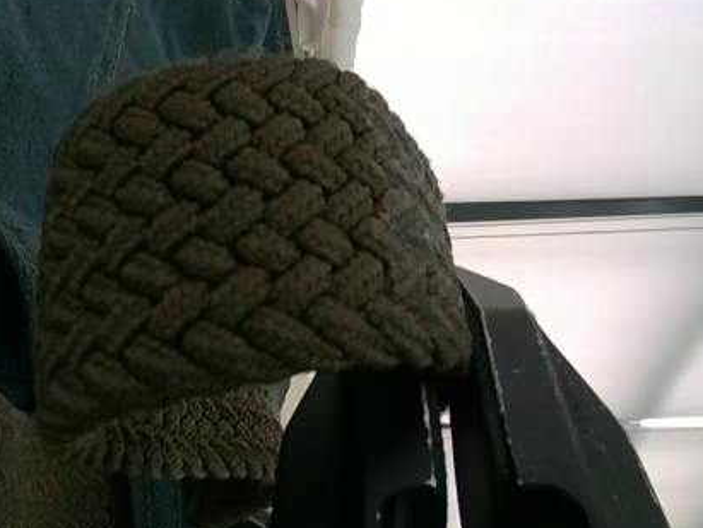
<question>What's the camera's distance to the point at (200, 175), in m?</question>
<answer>It's about 0.066 m away.</answer>
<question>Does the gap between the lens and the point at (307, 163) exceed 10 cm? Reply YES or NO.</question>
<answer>NO</answer>
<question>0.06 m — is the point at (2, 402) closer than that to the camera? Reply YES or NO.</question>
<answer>NO</answer>
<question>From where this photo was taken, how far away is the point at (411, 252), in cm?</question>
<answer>Roughly 6.8 cm from the viewpoint.</answer>
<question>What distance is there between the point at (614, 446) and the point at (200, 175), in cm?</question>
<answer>Looks like 4.9 cm.</answer>
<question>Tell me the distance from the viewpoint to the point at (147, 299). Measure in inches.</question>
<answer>The depth is 2.5 in.</answer>
